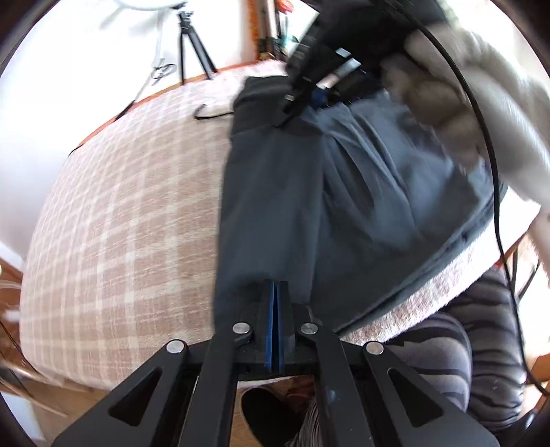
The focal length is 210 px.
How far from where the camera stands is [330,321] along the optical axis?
116 mm

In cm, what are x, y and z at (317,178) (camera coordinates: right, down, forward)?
(3.2, -3.8, 14.9)

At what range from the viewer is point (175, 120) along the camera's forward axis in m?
0.28

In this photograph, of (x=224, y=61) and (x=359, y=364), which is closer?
(x=359, y=364)

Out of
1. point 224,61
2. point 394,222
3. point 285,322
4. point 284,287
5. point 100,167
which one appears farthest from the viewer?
point 224,61

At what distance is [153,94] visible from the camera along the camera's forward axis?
16.70 inches

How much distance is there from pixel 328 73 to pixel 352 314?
167 mm

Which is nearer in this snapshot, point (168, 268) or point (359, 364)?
point (359, 364)

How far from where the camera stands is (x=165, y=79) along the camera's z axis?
418 mm

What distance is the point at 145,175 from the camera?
21.8 cm

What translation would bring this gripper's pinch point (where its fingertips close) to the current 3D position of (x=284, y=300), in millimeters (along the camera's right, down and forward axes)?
(5, -2, -34)

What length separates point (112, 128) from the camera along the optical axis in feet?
1.16

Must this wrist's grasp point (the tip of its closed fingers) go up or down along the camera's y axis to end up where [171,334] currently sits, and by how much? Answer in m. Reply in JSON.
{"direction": "down", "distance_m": 0.039}

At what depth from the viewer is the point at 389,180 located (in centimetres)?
15.0

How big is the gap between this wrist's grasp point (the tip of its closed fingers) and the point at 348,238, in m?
0.06

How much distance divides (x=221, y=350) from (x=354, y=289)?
0.09 meters

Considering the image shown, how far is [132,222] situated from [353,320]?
0.699ft

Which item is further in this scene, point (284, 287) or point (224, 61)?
point (224, 61)

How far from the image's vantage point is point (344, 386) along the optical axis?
1.82 inches

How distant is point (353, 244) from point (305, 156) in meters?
0.08

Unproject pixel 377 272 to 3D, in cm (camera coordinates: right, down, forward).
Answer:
(7.0, 2.8, 12.8)

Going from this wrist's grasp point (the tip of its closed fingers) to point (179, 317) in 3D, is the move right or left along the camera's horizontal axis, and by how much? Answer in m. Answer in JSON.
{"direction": "left", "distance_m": 0.067}

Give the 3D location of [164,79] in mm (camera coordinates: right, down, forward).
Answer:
(-304, -419, 417)

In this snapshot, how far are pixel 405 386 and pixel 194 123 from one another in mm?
340

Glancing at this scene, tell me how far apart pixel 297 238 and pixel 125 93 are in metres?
0.65

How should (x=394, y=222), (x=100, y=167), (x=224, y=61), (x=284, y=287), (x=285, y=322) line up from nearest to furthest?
(x=285, y=322), (x=284, y=287), (x=394, y=222), (x=100, y=167), (x=224, y=61)

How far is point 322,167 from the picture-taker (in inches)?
6.07
